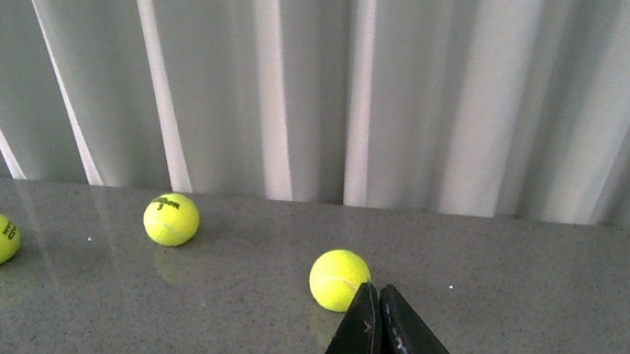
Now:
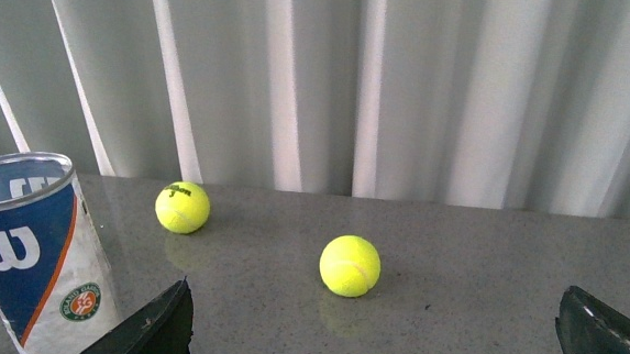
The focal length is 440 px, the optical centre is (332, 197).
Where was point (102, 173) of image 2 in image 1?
[90, 182]
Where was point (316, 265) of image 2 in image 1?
[306, 279]
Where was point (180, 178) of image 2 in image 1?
[170, 187]
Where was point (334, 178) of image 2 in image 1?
[325, 185]
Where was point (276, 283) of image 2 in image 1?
[266, 297]
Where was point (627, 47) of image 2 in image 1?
[618, 56]
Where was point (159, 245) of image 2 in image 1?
[148, 258]
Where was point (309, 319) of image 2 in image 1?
[299, 335]
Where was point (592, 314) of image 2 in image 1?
on the gripper
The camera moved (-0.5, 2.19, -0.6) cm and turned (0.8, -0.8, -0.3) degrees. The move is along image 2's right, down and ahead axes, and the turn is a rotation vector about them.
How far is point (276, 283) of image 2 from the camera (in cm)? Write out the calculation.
Same point in image 1: (266, 297)
Lens distortion: small
With the camera's turn undone = (266, 297) rotated by (-0.8, 0.8, 0.3) degrees = (272, 303)
Shift in y = 303 - 283 = 20 px
Pixels from centre = 303 - 197 = 106 px
Depth = (focal length * move down - pixels from centre * move ahead) / shift = (440 * 2.19 - 106 * (-0.6)) / 20 = (963.6 - (-63.6)) / 20 = 1027.2 / 20 = 51.4 cm
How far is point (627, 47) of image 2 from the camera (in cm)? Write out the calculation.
Same point in image 1: (618, 56)
Lens distortion: small
With the camera's turn undone = (618, 56) rotated by (-0.8, 0.8, 0.3) degrees = (626, 63)
Shift in y = 63 - 47 = 16 px
Pixels from centre = 63 - 197 = -134 px
Depth = (focal length * move down - pixels from centre * move ahead) / shift = (440 * 2.19 - (-134) * (-0.6)) / 16 = (963.6 - 80.4) / 16 = 883.2 / 16 = 55.2 cm
